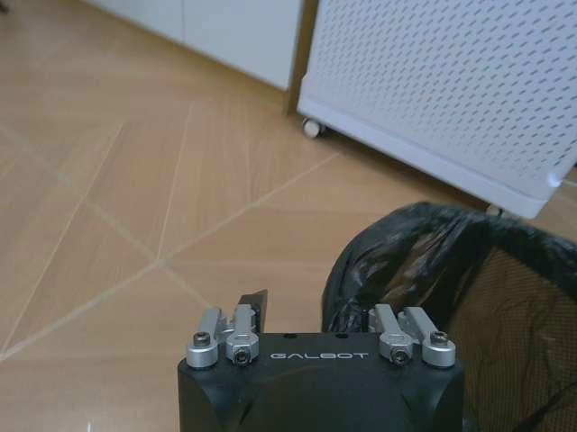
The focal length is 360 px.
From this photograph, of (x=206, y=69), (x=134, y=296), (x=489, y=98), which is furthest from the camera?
(x=206, y=69)

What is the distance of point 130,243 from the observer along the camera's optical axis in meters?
0.539

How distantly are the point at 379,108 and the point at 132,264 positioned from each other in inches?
21.76

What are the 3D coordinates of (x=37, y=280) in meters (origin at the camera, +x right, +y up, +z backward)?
(-0.333, -0.079, -0.467)

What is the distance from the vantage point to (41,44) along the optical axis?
107.1cm

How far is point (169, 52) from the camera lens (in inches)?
46.06

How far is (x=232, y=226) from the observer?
0.603 metres

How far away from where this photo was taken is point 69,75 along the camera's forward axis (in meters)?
0.947

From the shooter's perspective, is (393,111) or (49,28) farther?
(49,28)

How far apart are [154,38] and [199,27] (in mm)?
369

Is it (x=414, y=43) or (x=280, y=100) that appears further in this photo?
(x=280, y=100)

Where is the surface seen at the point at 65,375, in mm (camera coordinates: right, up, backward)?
(-245, -169, -385)

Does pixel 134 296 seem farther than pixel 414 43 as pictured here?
No

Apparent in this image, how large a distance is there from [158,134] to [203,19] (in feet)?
1.316

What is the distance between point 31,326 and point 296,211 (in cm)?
42.4

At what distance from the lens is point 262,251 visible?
1.873 feet

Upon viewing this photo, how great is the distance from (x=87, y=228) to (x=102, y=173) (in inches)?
5.88

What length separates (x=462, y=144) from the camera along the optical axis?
66.6cm

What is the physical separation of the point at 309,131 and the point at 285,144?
79 mm

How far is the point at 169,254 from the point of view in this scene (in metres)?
0.534

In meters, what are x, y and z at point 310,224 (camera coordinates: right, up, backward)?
(0.037, -0.007, -0.640)

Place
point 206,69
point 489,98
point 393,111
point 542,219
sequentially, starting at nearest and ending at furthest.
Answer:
point 489,98 < point 393,111 < point 542,219 < point 206,69

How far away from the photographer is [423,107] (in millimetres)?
679
